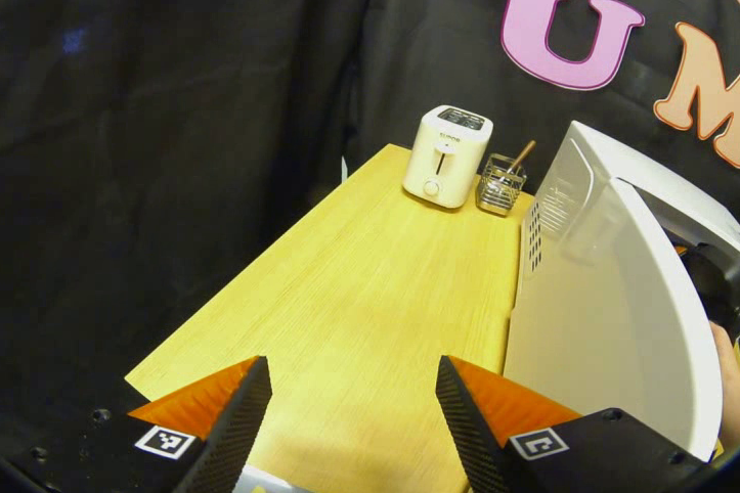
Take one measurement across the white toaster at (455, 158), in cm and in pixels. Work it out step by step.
Actual size ≈ 12.1 cm
Endpoints: (413, 145), (478, 166)
Size in pixels = √((478 − 413)² + (166 − 145)²) = 68 px
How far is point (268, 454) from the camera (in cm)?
21.1
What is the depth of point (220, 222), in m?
0.52
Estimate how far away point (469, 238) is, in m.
0.54
